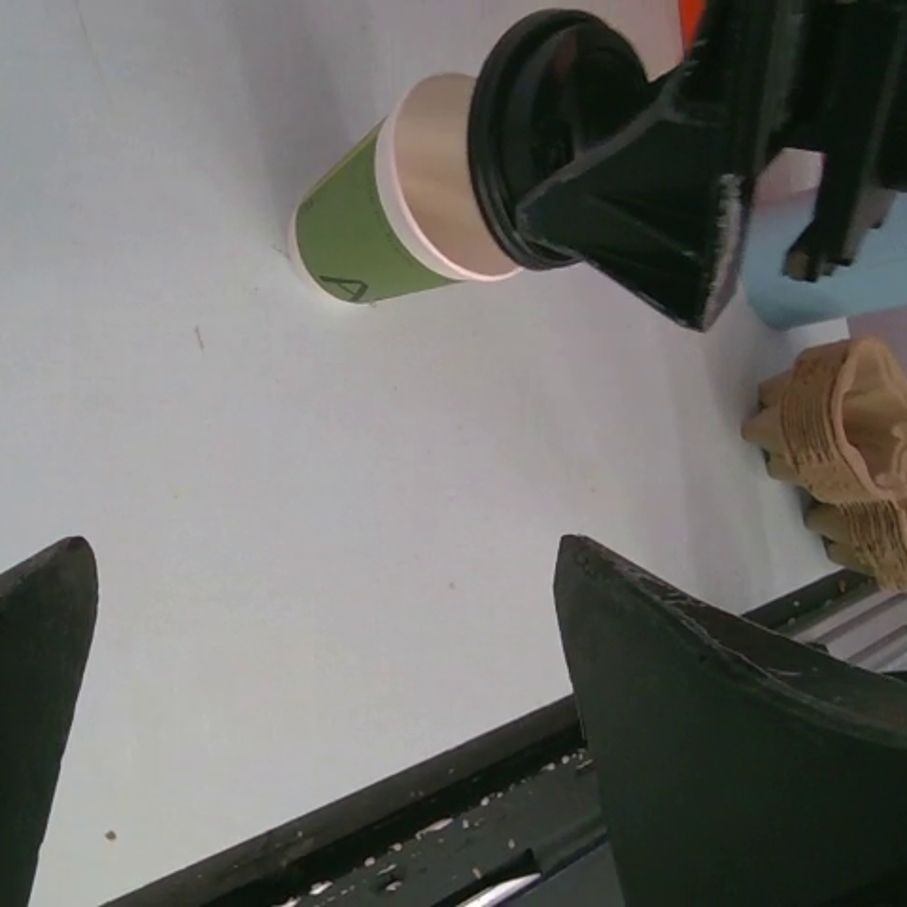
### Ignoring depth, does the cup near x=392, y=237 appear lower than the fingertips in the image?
no

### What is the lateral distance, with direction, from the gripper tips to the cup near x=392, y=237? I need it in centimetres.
2.7 centimetres right

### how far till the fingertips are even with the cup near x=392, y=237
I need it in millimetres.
206 millimetres

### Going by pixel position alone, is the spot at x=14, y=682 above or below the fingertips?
below

